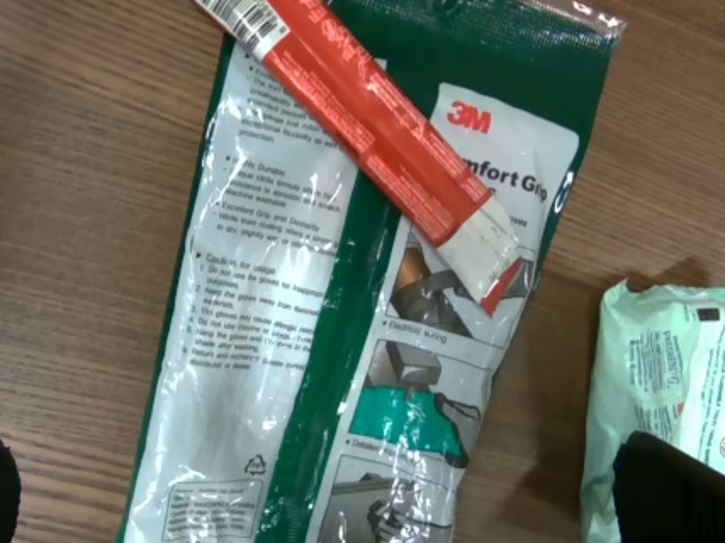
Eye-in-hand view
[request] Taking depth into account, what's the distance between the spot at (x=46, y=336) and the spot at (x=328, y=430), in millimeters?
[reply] Straight line: 106 millimeters.
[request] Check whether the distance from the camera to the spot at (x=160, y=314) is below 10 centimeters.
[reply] nope
